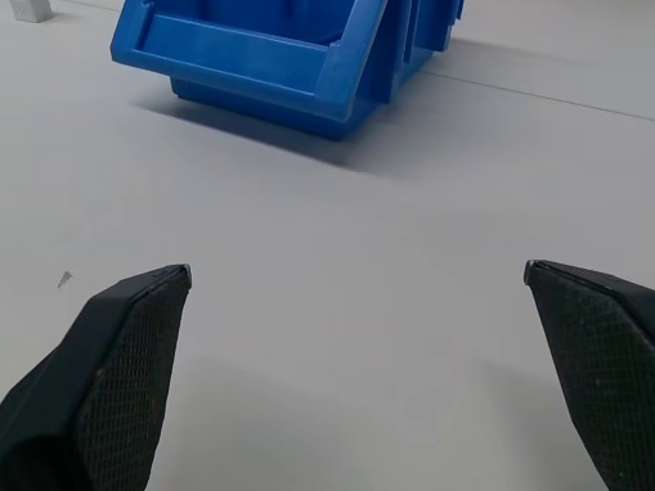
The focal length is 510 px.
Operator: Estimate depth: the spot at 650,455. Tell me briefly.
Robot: Depth: 6.8 cm.
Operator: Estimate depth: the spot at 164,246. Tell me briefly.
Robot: Depth: 17.5 cm.
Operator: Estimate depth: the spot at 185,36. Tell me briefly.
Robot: Depth: 21.8 cm.
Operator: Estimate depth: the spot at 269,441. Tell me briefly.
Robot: Depth: 10.9 cm.
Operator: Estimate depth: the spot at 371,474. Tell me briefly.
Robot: Depth: 11.2 cm.
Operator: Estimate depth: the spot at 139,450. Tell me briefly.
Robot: Depth: 7.2 cm.
